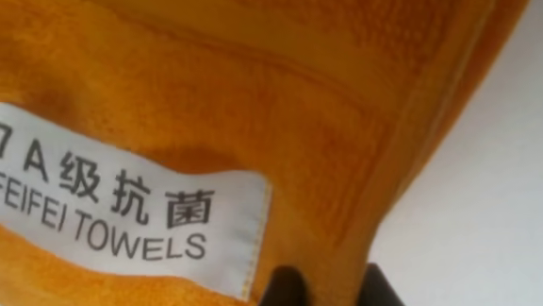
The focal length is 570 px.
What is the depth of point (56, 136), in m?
0.145
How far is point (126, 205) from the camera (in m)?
0.142
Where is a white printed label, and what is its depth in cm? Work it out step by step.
Pixel: (86, 199)
Edge pixels: (101, 271), (134, 154)
Apparent span = √((134 - 101)² + (271 - 154)²) = 122 px
Physical span ≈ 3.3 cm
Depth = focal length × physical span / apparent span = 570 × 3.3 / 122 = 15.4 cm
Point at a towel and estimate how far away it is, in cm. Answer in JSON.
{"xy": [122, 61], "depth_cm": 13.8}
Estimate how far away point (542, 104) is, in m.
0.131
